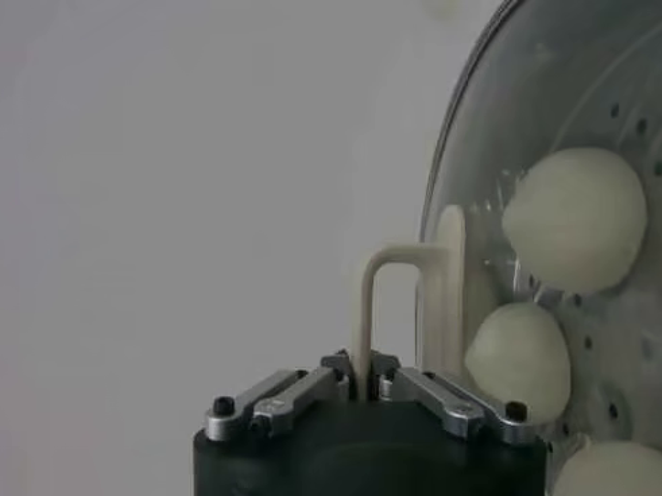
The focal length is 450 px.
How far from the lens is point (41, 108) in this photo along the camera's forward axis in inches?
18.51

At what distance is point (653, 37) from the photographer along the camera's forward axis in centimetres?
18.8

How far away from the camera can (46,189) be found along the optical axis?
18.44 inches

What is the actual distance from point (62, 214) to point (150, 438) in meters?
0.25

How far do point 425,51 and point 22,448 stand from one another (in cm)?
59.8

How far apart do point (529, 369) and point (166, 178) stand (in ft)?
1.29

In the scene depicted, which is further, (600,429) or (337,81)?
(337,81)

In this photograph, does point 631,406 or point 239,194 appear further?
point 239,194

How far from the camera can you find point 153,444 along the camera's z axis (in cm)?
45.9

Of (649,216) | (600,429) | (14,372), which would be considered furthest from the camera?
(14,372)

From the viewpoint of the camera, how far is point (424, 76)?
49.0cm

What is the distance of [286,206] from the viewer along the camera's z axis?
48.6 centimetres

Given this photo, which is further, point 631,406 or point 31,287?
point 31,287

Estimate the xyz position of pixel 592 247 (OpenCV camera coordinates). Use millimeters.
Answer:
(122, 0, 203)

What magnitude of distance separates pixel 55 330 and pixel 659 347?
514 mm

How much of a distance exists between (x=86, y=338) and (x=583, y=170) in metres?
0.47

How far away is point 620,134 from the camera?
0.21m

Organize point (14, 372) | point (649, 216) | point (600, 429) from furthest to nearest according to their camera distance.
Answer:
point (14, 372) > point (600, 429) > point (649, 216)

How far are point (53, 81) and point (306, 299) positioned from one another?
13.94 inches

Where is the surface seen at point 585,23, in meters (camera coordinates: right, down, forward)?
(0.115, -0.101, 0.195)

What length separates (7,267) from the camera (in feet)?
1.52

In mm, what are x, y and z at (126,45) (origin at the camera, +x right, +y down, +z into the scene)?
(-217, -215, 471)

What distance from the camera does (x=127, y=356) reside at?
466 millimetres
